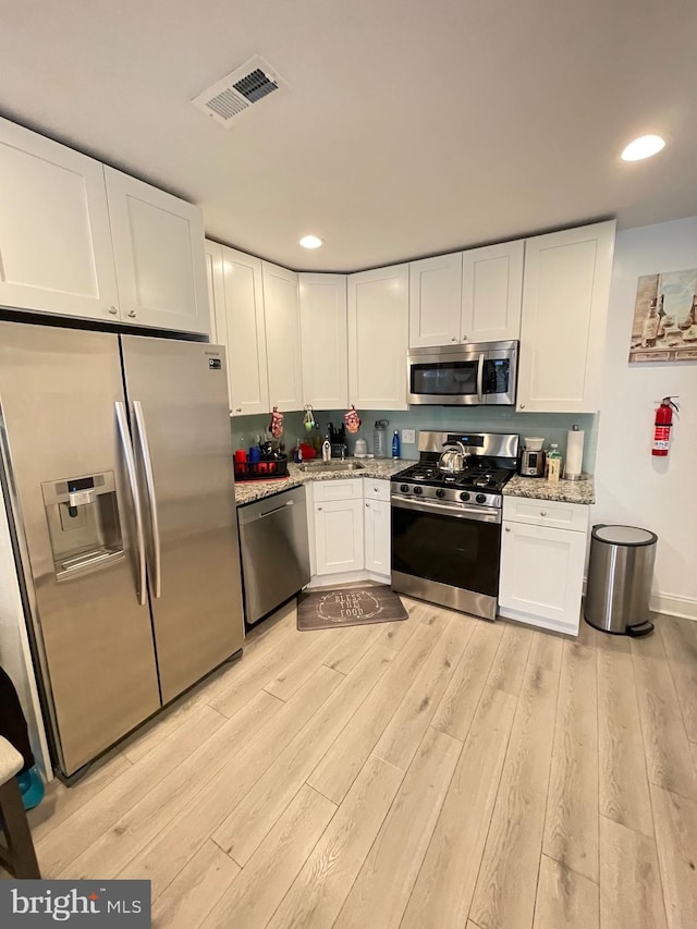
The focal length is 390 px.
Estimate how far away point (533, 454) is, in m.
2.748
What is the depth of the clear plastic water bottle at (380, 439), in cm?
359.4
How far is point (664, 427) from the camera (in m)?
2.514
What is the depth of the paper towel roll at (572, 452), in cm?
263.9
